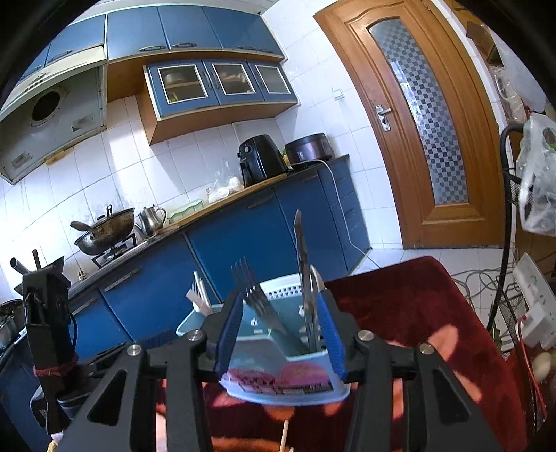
Query: Quick check: how far is the dark fork seen at (250, 285) from the point at (413, 122)?
Result: Estimated: 1.362 m.
Query: Quick one: the point at (130, 245) or the knife seen at (301, 257), which is farther out from the camera?
Result: The point at (130, 245).
Query: What's the 3D distance the teal utensil caddy seen at (278, 369) to the knife seen at (301, 257)?
Result: Roughly 0.119 m.
Query: Which is at a greater distance from the camera, the point at (210, 163) or the dark fork seen at (250, 285)?
Result: Farther: the point at (210, 163)
Query: distance camera the teal utensil caddy seen at (278, 369)
Result: Estimated at 0.193 m.
